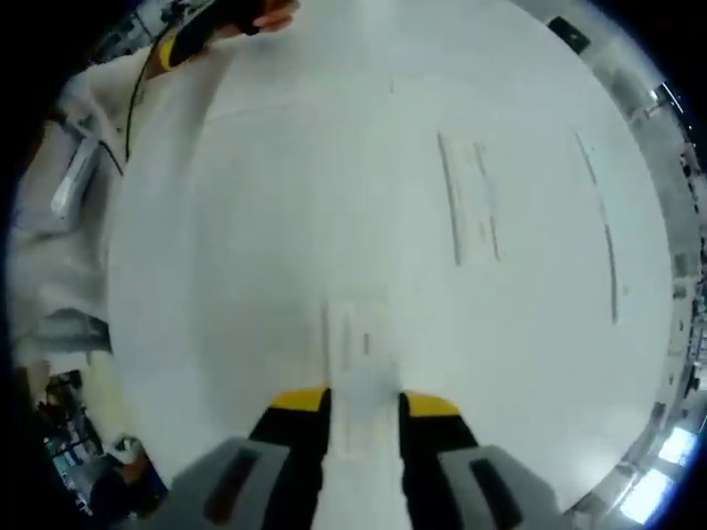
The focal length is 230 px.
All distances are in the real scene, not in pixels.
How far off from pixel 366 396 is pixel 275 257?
0.317ft

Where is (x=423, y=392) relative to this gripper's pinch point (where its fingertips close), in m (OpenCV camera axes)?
(0.027, 0.015, 0.006)

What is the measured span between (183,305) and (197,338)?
26 millimetres

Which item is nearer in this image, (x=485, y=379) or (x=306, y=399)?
(x=306, y=399)

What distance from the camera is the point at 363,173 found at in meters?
0.138

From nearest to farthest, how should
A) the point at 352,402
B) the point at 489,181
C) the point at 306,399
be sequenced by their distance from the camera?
the point at 306,399 → the point at 352,402 → the point at 489,181

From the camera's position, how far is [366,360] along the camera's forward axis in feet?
0.395

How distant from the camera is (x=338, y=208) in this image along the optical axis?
13.6 cm

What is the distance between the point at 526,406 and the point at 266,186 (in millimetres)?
259

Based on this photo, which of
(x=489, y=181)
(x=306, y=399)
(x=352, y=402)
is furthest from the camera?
(x=489, y=181)

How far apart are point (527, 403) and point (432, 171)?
19.6cm

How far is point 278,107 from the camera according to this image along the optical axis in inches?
5.44

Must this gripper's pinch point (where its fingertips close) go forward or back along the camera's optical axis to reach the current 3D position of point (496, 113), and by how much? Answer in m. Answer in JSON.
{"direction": "forward", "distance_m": 0.020}

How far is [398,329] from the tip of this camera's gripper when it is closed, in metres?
0.030

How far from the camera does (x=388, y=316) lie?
0.435 ft

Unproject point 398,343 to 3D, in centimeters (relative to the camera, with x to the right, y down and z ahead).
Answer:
(2.1, 3.6, 13.4)

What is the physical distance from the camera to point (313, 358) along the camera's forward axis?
13.1cm

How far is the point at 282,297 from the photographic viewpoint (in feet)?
0.433

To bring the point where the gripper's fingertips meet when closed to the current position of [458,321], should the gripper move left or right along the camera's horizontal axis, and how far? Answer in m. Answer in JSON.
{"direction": "right", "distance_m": 0.049}

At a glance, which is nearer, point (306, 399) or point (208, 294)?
point (306, 399)

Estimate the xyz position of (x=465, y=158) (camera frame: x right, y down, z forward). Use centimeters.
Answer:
(7.6, -9.2, 14.2)

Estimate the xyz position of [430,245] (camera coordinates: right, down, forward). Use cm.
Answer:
(4.1, -2.3, 13.7)

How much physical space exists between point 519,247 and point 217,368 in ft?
0.754

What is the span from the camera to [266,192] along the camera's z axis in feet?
0.441

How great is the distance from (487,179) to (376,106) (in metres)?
0.102

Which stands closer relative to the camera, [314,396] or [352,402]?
[314,396]

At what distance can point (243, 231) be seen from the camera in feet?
0.435
